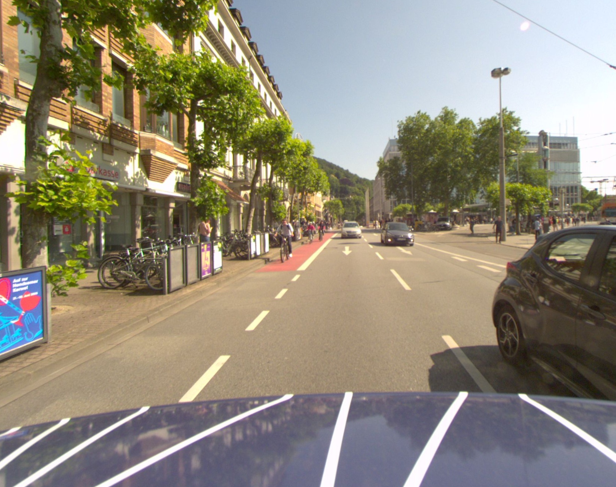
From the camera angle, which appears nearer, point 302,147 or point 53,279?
point 53,279

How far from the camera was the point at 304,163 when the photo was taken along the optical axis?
22.0 metres

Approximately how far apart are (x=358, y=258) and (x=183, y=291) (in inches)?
327

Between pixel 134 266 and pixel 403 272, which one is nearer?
pixel 134 266

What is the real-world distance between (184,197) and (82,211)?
11.6 meters

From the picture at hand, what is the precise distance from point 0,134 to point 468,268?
14.1m

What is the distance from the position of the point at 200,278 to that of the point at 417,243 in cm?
2016

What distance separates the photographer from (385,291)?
813cm

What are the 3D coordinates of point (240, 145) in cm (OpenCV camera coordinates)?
(-302, -456, 1602)

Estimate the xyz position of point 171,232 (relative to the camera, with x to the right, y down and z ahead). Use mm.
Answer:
(-6203, -547, 16726)

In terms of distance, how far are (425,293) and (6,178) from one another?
10.2 meters

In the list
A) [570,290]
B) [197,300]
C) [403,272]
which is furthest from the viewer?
[403,272]

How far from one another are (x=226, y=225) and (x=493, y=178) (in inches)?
1522

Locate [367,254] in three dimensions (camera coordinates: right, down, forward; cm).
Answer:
(322, 54, 1759)

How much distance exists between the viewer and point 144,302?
760cm

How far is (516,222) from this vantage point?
115 ft

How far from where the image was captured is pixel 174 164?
16.0 m

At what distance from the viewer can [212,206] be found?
1186 centimetres

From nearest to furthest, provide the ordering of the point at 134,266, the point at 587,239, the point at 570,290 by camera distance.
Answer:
the point at 570,290, the point at 134,266, the point at 587,239

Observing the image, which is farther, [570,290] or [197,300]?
[197,300]

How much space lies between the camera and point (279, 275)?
434 inches

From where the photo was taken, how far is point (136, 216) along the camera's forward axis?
14177 mm

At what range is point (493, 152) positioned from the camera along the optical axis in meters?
47.8
